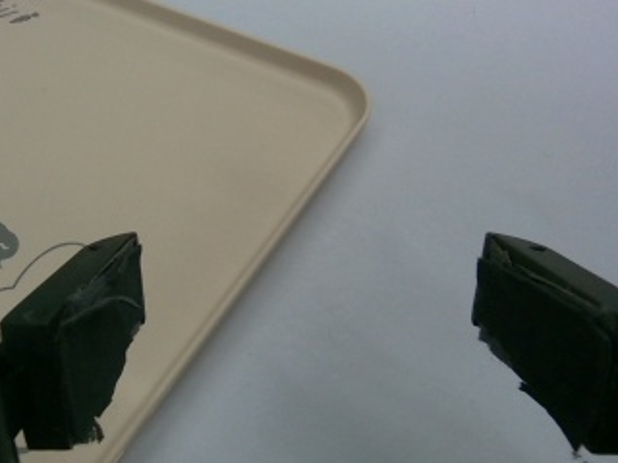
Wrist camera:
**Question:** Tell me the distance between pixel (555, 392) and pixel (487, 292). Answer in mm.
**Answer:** Around 23 mm

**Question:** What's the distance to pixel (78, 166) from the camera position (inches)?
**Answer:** Around 8.0 in

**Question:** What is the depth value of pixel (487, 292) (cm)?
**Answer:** Around 9.5 cm

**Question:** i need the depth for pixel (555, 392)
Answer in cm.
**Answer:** Around 7.9 cm

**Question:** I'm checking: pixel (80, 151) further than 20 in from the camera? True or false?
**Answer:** False

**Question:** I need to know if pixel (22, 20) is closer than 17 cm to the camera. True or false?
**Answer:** False

